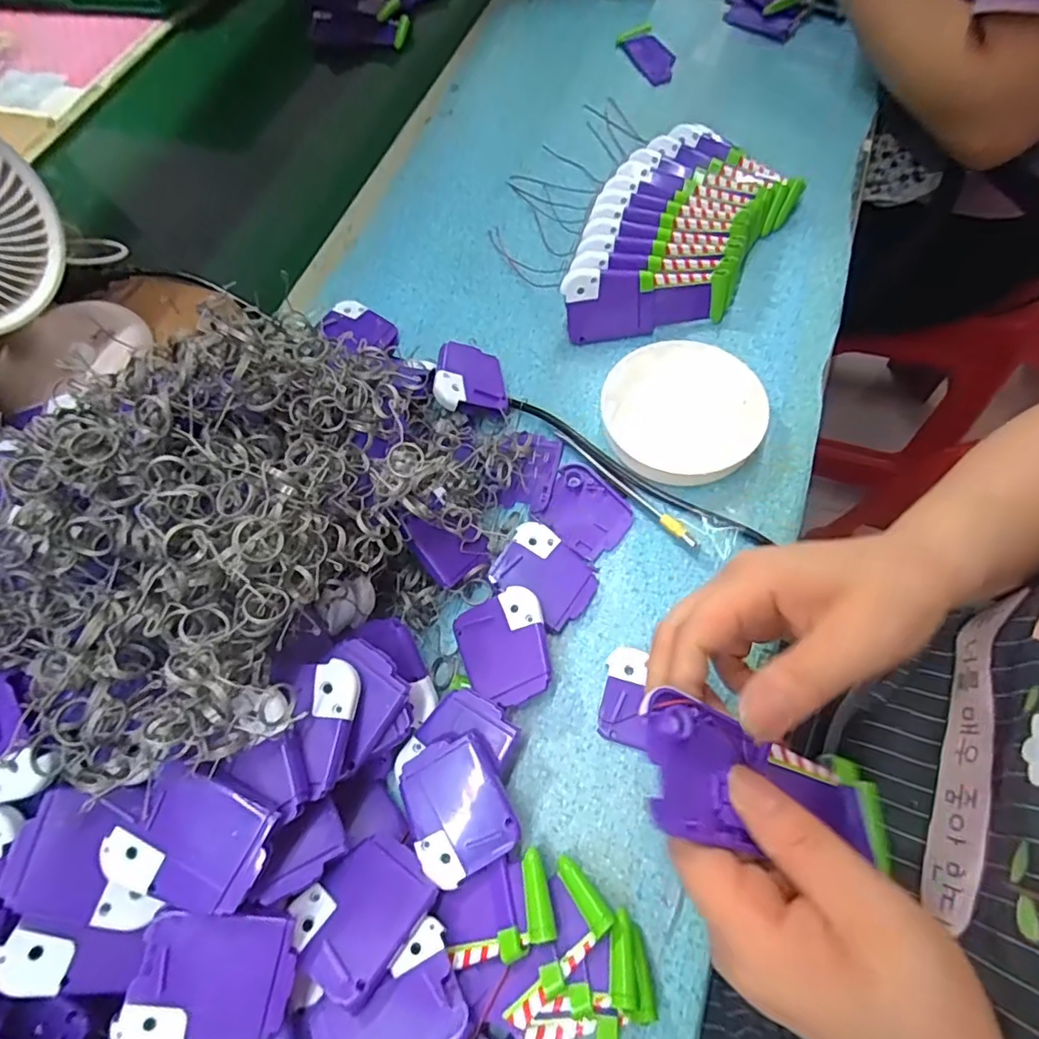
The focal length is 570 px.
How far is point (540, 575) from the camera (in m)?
0.349
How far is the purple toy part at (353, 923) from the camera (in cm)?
26.4
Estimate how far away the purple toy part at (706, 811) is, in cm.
22.9
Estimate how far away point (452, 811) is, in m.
0.279
